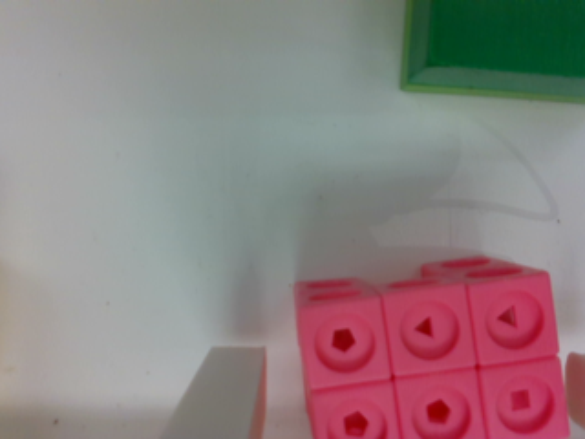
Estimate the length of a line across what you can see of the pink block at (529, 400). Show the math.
Actual span ≈ 1.6 cm
Endpoints: (486, 407), (563, 396)
Span in pixels = sqrt((563 - 486)^2 + (407 - 396)^2) = 78 px
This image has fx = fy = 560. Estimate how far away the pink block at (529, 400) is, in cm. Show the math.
Distance = focal length * actual span / span in pixels = 560 * 1.6 / 78 = 11.5 cm
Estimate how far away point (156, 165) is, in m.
0.15
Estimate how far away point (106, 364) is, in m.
0.15
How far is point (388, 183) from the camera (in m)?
0.15
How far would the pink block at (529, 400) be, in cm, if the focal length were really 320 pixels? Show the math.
Distance = focal length * actual span / span in pixels = 320 * 1.6 / 78 = 6.6 cm
